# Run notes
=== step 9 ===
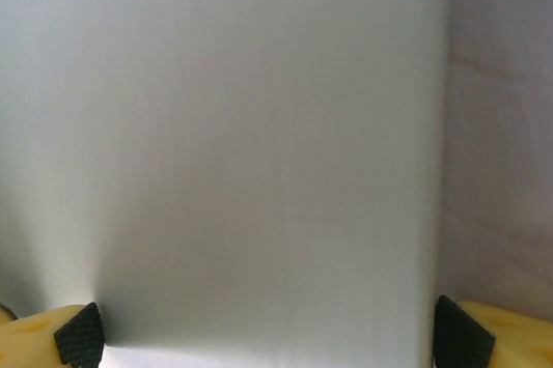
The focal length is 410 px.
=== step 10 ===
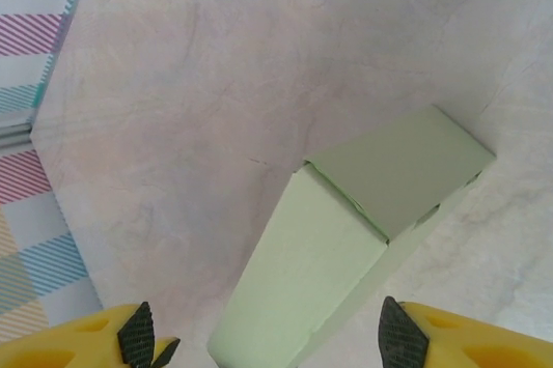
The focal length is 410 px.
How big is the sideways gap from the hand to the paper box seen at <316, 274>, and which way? Right by 19 mm
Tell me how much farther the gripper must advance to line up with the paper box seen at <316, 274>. 50 mm
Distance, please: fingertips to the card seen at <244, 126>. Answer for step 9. 45 mm
